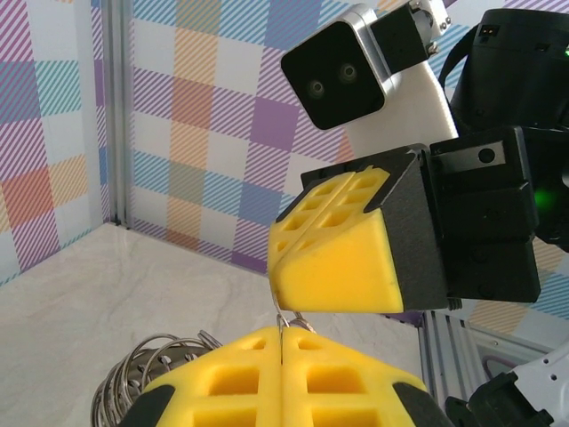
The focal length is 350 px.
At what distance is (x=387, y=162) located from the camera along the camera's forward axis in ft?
0.451

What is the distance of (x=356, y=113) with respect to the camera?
15.8 centimetres

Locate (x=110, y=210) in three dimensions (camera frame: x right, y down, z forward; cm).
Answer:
(-40.1, -1.0, 82.7)

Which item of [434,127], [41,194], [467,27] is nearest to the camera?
[434,127]

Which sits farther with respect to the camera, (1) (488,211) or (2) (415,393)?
(1) (488,211)

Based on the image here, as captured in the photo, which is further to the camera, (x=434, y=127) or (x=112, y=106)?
(x=112, y=106)

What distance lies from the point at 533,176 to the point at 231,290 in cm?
54.9

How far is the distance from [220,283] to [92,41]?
1.677 ft

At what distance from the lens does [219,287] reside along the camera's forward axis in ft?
2.214

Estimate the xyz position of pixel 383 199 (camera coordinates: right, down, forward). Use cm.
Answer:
(3.3, -0.5, 11.1)

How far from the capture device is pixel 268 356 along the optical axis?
0.244 ft

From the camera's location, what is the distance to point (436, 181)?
0.151 m

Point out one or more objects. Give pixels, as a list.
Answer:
- keyring (147, 360)

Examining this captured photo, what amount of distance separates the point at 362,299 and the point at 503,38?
0.161 metres

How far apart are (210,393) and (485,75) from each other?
202 millimetres

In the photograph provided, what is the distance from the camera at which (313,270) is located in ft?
0.350

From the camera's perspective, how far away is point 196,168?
75.6cm

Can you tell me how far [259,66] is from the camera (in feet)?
2.080
